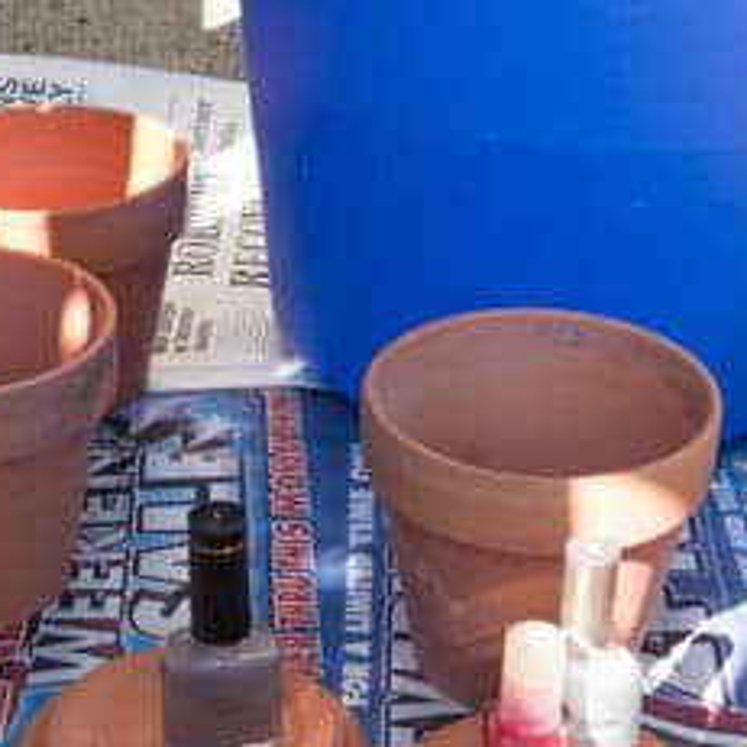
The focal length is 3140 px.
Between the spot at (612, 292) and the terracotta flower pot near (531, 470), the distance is 8 cm.
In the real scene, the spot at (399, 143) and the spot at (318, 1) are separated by 5 cm, point to point.
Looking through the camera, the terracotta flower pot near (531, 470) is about 102 cm away.
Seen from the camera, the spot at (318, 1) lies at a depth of 105 cm.
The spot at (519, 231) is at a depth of 106 cm.
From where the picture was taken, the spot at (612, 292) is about 108 cm away.
